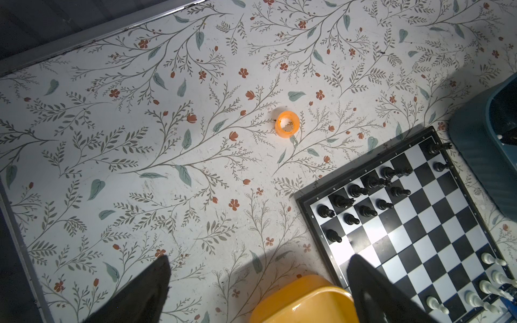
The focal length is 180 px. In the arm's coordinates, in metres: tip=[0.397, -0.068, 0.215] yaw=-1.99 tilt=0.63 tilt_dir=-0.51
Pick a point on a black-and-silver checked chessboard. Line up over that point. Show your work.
Black-and-silver checked chessboard: at (424, 241)
Spot straight below the gripper: (248, 216)
Offset right in the picture ≈ 0.287 m
Offset up in the picture ≈ -0.041 m
Picture right, in the arm's axes = (cos(yaw), sin(yaw)) = (cos(-1.99), sin(-1.99)) = (-0.407, -0.913)
Picture up, in the arm's axes = (-sin(yaw), cos(yaw)) = (0.913, -0.407)
Move = offset right * picture right + offset up * picture up = 0.287 * (-0.407, -0.913) + (-0.041) * (0.913, -0.407) = (-0.154, -0.245) m
New position = tip + move = (0.397, -0.068) + (-0.154, -0.245) = (0.243, -0.313) m
Length of the move = sqrt((-0.154)^2 + (-0.245)^2) = 0.289 m
Lined up already (within 0.02 m)? 0.289 >= 0.02, so no
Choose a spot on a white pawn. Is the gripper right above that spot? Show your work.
White pawn: at (431, 301)
Spot straight below the gripper: (248, 216)
Offset right in the picture ≈ 0.284 m
Offset up in the picture ≈ -0.122 m
Picture right, in the arm's axes = (cos(yaw), sin(yaw)) = (cos(-1.99), sin(-1.99)) = (-0.407, -0.913)
Picture up, in the arm's axes = (-sin(yaw), cos(yaw)) = (0.913, -0.407)
Move = offset right * picture right + offset up * picture up = 0.284 * (-0.407, -0.913) + (-0.122) * (0.913, -0.407) = (-0.227, -0.210) m
New position = tip + move = (0.397, -0.068) + (-0.227, -0.210) = (0.170, -0.278) m
Length of the move = sqrt((-0.227)^2 + (-0.210)^2) = 0.309 m
Lined up (within 0.02 m)? 0.309 >= 0.02, so no
